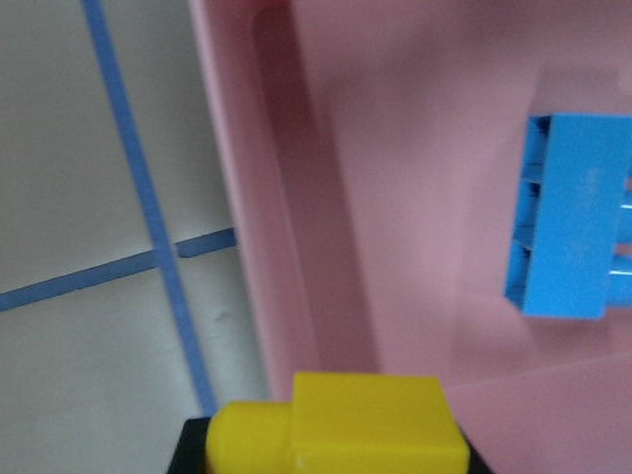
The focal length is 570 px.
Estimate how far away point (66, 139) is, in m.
0.314
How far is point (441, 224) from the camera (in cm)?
30.2
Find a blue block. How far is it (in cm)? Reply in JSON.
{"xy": [576, 210], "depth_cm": 26.4}
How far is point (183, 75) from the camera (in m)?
0.303
